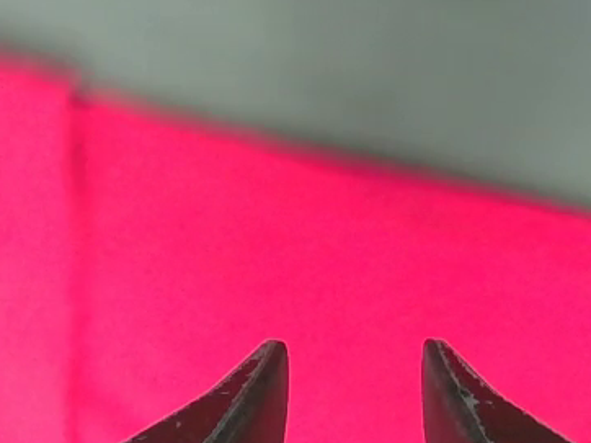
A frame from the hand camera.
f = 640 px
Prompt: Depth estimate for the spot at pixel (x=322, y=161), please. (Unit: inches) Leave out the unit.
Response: 7.3

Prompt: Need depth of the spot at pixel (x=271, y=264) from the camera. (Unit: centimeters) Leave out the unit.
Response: 20.6

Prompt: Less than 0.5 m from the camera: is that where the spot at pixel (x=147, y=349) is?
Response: yes

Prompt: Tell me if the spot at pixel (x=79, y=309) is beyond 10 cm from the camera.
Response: yes

